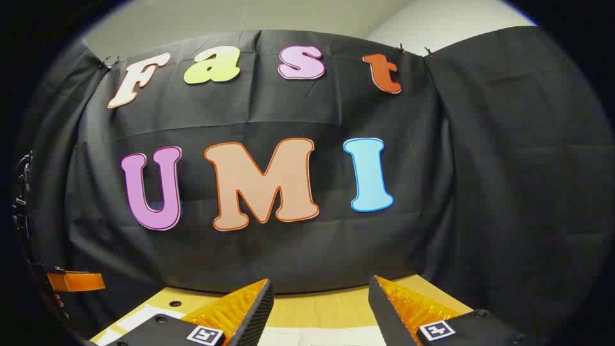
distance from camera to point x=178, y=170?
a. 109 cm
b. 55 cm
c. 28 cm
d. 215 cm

b

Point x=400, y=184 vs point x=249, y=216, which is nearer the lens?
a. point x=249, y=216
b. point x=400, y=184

a

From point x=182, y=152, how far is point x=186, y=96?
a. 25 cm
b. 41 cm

a

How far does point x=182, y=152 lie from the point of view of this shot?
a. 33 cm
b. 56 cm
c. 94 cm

b

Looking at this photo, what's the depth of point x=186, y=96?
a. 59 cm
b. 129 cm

a

